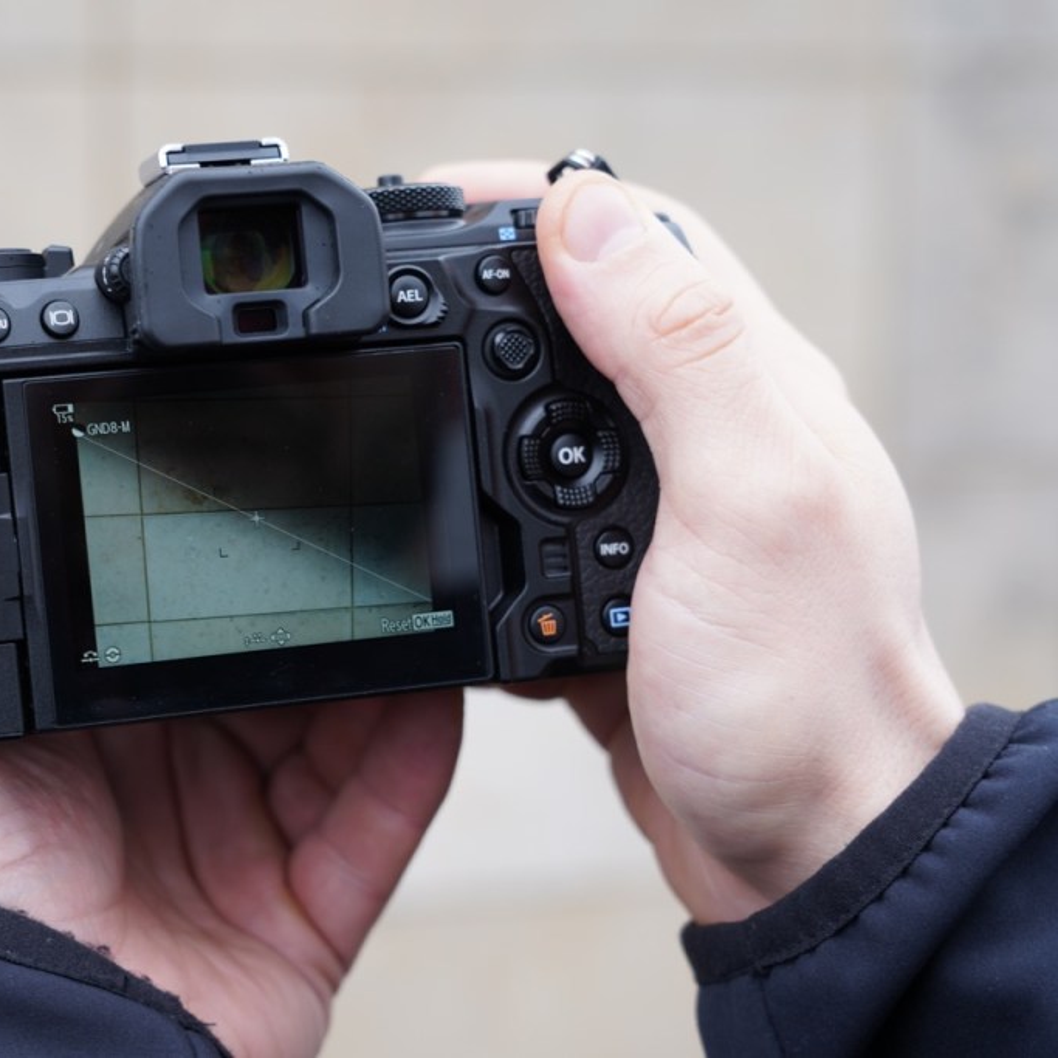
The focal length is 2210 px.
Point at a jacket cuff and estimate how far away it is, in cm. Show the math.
Location: (855, 862)
Edges: (697, 982), (1016, 722)
Apparent span = √((1016 - 697)² + (982 - 722)²) = 412 px
True span ≈ 6.6 cm
Distance = focal length × true span / apparent span = 2210 × 6.6 / 412 = 35.4 cm
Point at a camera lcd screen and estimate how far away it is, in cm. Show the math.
Location: (256, 530)
Edges: (41, 539), (474, 521)
Apparent span = √((474 - 41)² + (539 - 521)²) = 433 px
True span ≈ 7.1 cm
Distance = focal length × true span / apparent span = 2210 × 7.1 / 433 = 36.2 cm
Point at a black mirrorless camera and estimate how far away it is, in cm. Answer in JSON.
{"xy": [264, 457], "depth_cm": 36.0}
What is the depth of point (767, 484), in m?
0.357
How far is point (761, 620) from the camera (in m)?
0.359
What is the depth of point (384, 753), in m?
0.423
